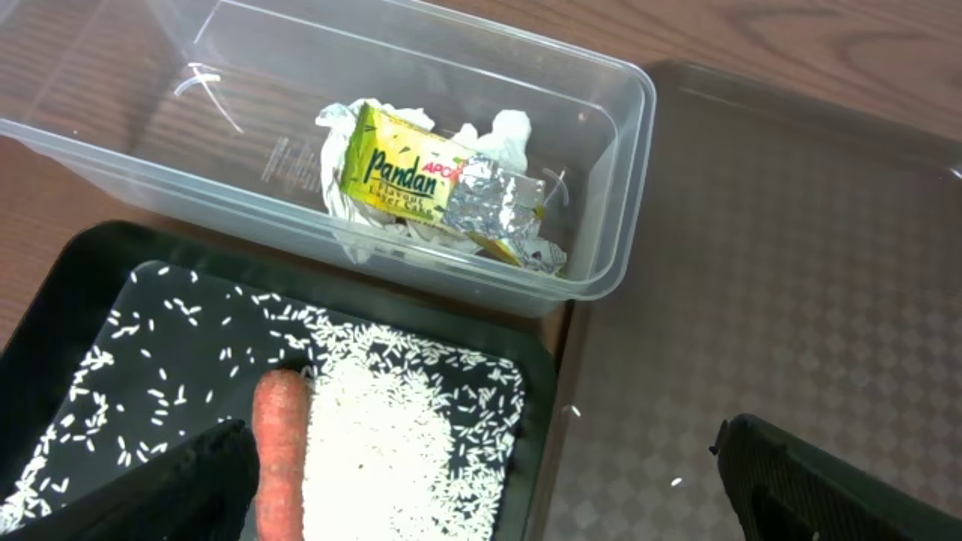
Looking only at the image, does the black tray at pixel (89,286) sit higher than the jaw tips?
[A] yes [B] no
[A]
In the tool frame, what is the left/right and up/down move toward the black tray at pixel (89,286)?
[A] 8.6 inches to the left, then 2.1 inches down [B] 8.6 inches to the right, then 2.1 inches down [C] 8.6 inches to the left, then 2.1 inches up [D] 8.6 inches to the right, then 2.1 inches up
[A]
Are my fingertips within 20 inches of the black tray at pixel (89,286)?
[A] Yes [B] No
[A]
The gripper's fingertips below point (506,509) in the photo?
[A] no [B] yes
[A]
